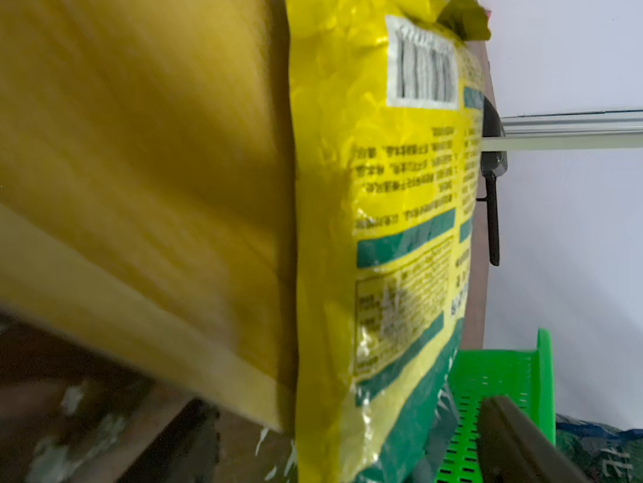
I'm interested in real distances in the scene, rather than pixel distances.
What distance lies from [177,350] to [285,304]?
3.1cm

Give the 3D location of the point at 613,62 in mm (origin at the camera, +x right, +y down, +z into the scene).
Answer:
(484, -277, 600)

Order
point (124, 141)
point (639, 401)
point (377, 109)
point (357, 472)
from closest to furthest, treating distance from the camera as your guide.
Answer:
point (124, 141) → point (377, 109) → point (357, 472) → point (639, 401)

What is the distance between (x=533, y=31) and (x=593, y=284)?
43.4 cm

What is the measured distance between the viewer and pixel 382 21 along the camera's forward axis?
0.077 metres

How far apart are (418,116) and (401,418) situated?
0.077 m

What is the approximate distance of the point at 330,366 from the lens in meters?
0.094

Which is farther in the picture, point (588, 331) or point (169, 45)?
point (588, 331)

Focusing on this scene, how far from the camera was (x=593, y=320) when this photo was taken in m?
0.702

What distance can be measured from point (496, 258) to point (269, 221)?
51.7cm

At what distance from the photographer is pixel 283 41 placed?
88mm

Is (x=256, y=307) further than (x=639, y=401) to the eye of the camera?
No

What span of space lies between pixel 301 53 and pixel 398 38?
0.021m

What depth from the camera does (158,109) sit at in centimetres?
6.4

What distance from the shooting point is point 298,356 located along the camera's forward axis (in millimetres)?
106

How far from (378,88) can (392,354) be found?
0.200ft

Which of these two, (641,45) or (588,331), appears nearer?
(641,45)

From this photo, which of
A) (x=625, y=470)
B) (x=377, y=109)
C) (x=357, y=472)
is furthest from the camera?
(x=625, y=470)

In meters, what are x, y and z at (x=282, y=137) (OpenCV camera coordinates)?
(-0.009, -0.023, 0.091)

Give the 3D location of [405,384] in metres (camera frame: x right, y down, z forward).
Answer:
(0.024, 0.036, 0.113)

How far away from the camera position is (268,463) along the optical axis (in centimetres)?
16.3

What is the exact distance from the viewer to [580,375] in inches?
27.70

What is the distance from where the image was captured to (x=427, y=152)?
3.78 inches
